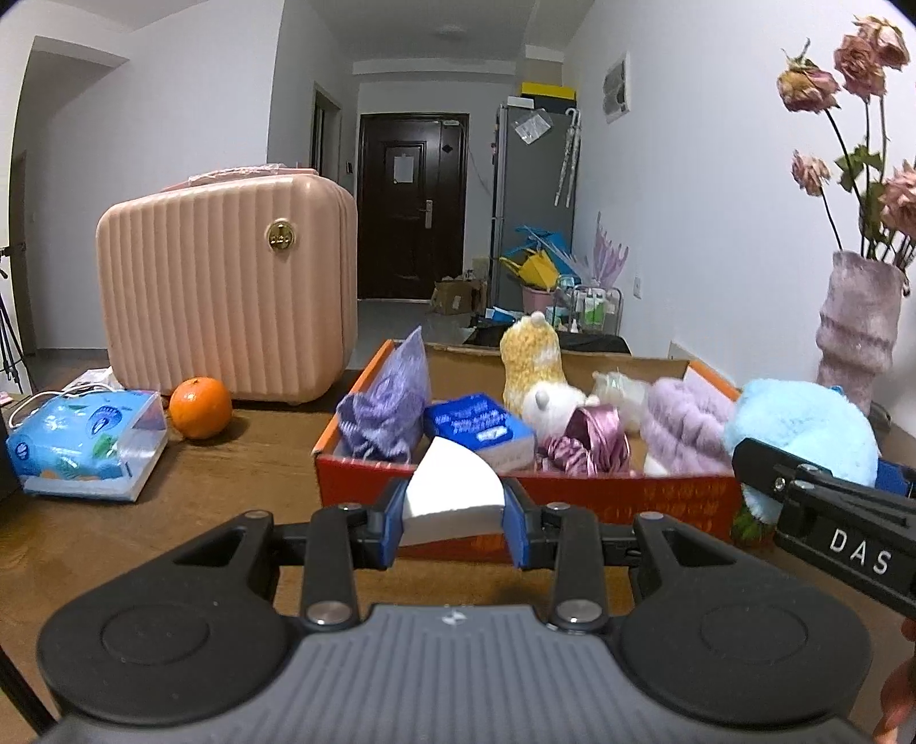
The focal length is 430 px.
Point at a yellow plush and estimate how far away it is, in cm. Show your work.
Position in the image: (529, 347)
Endpoints: (505, 368), (560, 358)
Apparent size = sqrt((560 - 505)^2 + (368 - 358)^2) = 56 px
Actual size ≈ 5.2 cm
Depth = focal length * actual size / apparent size = 430 * 5.2 / 56 = 39.9 cm
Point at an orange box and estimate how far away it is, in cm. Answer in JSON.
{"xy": [707, 502], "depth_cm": 22.2}
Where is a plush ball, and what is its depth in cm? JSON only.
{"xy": [806, 419], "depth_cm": 14.4}
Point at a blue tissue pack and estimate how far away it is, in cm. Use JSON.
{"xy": [475, 422], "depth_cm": 29.3}
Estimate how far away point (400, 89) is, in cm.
383.4
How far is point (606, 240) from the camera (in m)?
2.153
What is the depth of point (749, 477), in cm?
14.1
